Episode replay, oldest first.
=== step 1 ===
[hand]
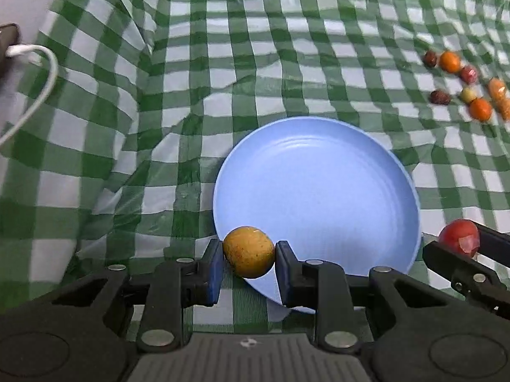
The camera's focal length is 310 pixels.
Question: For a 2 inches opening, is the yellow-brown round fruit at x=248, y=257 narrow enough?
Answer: yes

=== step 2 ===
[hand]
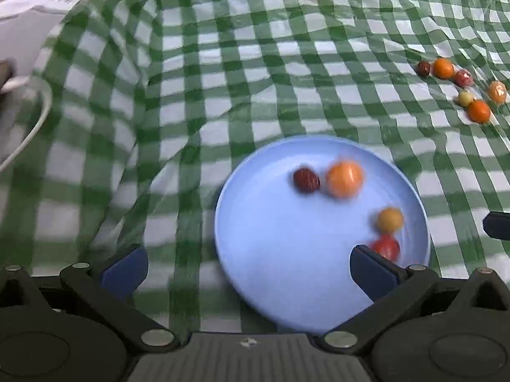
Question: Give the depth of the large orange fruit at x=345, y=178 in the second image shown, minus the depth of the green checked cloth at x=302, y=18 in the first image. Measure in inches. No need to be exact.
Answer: -6 inches

